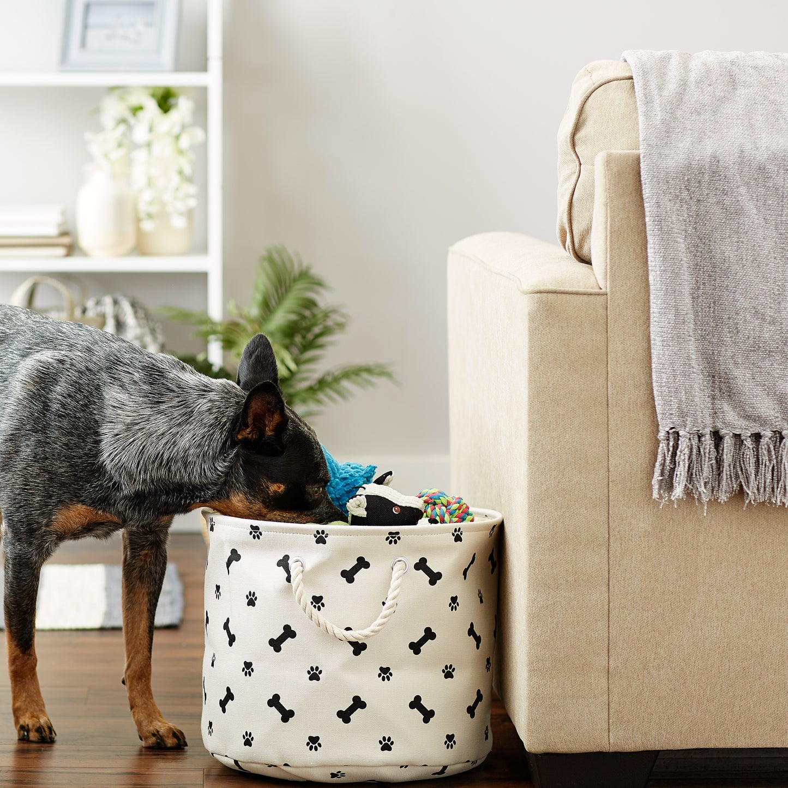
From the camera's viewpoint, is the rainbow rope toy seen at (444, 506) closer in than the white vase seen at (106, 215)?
yep

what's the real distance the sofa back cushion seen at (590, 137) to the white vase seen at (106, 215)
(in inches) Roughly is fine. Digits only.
60

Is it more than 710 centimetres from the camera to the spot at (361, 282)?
nope

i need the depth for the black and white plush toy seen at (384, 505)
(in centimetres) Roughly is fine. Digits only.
173

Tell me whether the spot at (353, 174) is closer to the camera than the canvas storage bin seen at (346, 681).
nope

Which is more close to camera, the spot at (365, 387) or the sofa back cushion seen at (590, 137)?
sofa back cushion seen at (590, 137)

